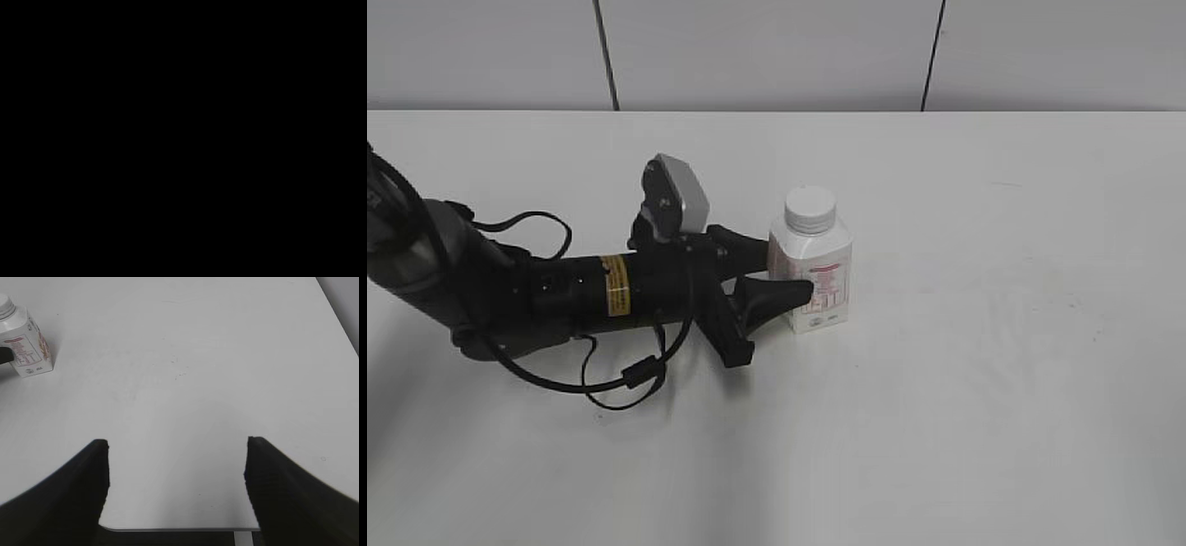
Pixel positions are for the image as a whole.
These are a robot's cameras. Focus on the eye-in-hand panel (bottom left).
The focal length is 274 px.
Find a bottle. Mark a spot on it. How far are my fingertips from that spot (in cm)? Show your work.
Where the fingertips would meet: at (178, 459), depth ≈ 12.1 cm
Bottle: at (22, 344), depth ≈ 39.2 cm
Ahead = object depth − fingertip depth = 39.2 − 12.1 = 27.1 cm
Right of the fingertips ≈ -22.2 cm
Down from the fingertips ≈ -10.6 cm
Straight-line distance = √(ahead² + right² + down²) = √(27.1² + (-22.2)² + (-10.6)²) = 36.6 cm
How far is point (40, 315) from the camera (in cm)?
54.7
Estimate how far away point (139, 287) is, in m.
0.603
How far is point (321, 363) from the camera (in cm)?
46.4
